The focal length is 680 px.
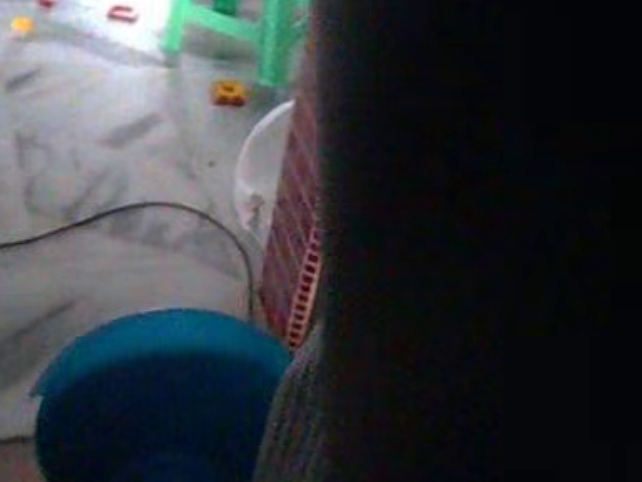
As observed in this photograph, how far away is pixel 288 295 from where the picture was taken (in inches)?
37.47

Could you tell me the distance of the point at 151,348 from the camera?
748mm

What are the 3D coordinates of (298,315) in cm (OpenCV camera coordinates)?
(-2.8, 9.8, 92.0)

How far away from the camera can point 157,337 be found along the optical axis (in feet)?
2.44

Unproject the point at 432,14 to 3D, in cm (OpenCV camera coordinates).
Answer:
(0.8, -1.7, 4.8)

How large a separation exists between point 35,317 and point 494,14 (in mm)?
1047

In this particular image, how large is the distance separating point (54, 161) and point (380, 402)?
1.28m

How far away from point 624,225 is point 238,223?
3.844ft

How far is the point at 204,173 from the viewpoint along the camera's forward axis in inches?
50.97

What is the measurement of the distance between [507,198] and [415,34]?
0.047 ft

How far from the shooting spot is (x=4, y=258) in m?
1.07

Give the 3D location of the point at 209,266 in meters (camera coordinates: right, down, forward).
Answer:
(-0.176, 0.040, 1.125)

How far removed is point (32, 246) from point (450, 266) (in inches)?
44.55

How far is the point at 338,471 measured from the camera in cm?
6.3

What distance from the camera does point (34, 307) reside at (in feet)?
3.33

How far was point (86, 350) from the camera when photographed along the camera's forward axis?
70.2 centimetres

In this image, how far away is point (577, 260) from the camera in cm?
5.2
